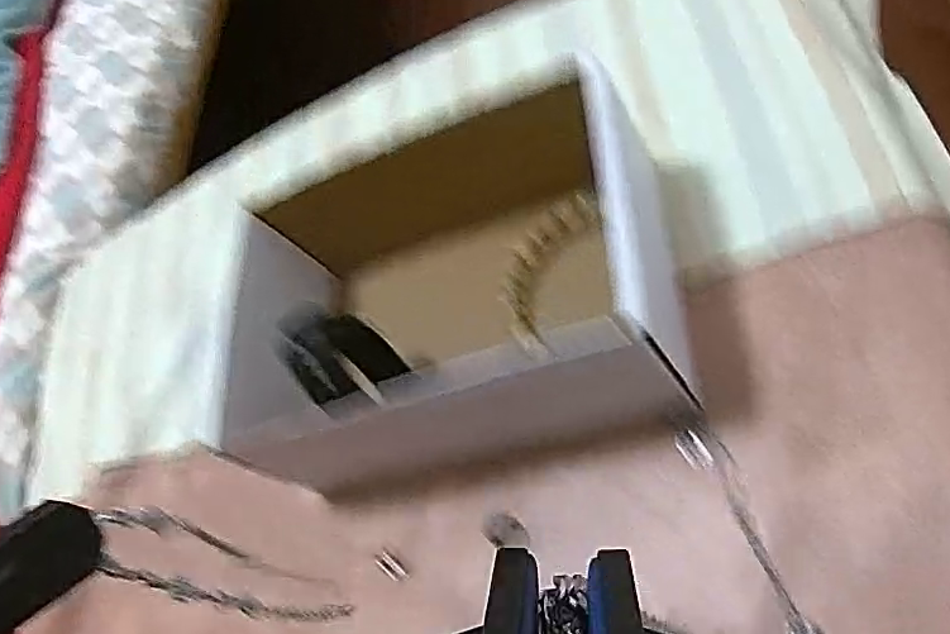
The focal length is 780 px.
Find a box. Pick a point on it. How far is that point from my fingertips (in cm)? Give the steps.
Where the fingertips would meet: pixel (565, 588), depth ~ 12.9 cm
Box: pixel (407, 241), depth ~ 37.5 cm
Forward = object depth - fingertip depth = 37.5 - 12.9 = 24.6 cm
Right of the fingertips ~ -7.5 cm
Down from the fingertips ~ -10.1 cm
Total distance = sqrt(forward**2 + right**2 + down**2) = sqrt(24.6**2 + (-7.5)**2 + (-10.1)**2) = 27.6 cm
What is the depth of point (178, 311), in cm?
44.3
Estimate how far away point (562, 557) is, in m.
0.288
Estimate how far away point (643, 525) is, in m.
0.280
